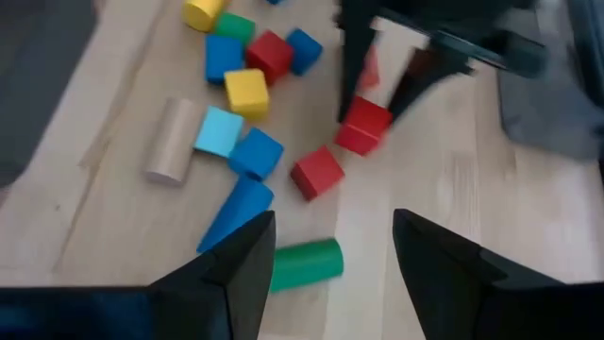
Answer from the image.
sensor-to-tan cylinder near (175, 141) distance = 8.6 in.
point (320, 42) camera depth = 12.2 in.
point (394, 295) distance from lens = 9.7 in.
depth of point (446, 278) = 2.8 in.
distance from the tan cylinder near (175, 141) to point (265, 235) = 6.2 in.
